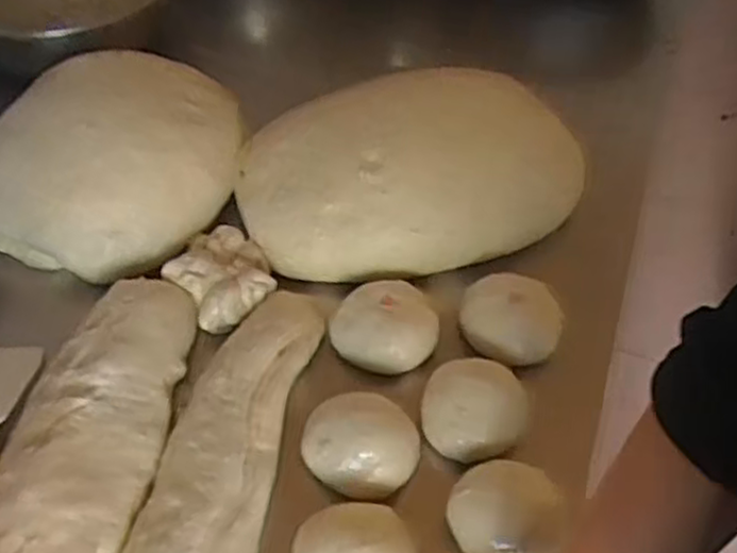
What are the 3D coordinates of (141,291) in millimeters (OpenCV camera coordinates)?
(-178, 12, 633)

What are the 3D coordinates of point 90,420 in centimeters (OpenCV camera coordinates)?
(-19.1, 10.0, 55.7)

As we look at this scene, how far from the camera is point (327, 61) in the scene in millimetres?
1157

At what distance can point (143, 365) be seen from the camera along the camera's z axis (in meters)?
0.592

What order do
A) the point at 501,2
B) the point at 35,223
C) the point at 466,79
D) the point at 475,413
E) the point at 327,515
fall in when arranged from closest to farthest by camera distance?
the point at 327,515 → the point at 475,413 → the point at 35,223 → the point at 466,79 → the point at 501,2

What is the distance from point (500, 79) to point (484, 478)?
40.2cm

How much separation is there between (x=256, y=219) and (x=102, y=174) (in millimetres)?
135

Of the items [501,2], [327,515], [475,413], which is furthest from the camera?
[501,2]

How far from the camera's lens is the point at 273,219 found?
2.300 ft

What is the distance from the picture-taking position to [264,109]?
104.5 cm

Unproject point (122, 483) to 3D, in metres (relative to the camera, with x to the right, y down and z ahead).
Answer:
(-0.165, 0.140, 0.543)

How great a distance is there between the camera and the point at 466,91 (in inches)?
28.67

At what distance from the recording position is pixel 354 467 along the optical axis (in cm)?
55.2

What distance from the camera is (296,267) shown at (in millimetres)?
694

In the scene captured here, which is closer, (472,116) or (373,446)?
(373,446)

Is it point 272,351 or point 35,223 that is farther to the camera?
point 35,223

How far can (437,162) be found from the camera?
0.680 m

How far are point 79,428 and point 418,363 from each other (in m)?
0.254

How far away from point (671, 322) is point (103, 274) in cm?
135.7

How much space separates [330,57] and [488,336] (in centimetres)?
64.2

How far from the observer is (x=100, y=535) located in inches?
20.27

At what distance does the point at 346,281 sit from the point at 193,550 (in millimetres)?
279

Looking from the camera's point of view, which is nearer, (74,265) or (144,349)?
(144,349)
